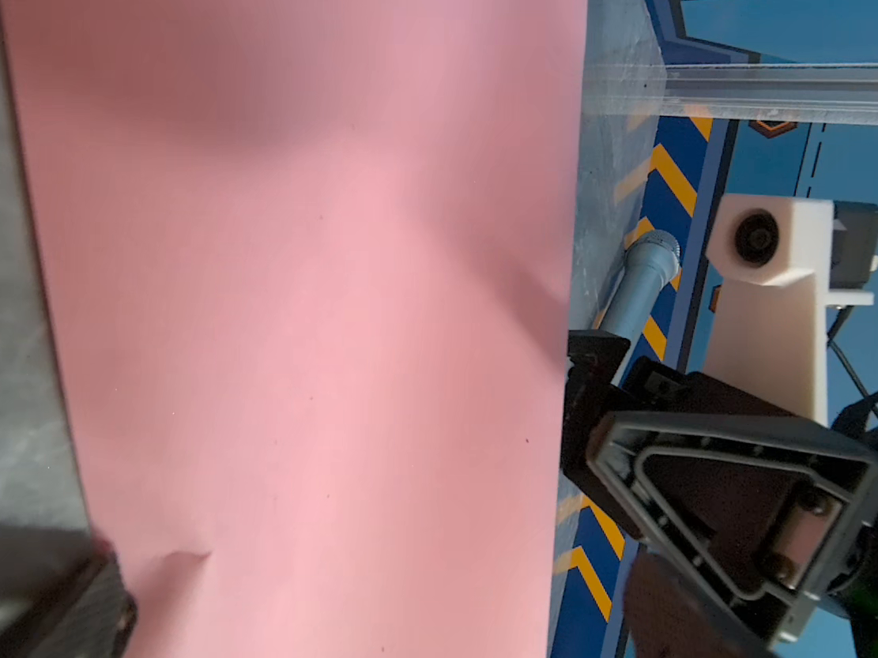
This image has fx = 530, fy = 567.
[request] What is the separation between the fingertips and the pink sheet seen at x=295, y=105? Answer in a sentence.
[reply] The gap from the gripper tips to the pink sheet seen at x=295, y=105 is around 0.088 metres.
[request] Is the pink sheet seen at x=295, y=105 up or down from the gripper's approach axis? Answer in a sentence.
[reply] To aim directly at the pink sheet seen at x=295, y=105, the end effector must shift, in its own frame, up.
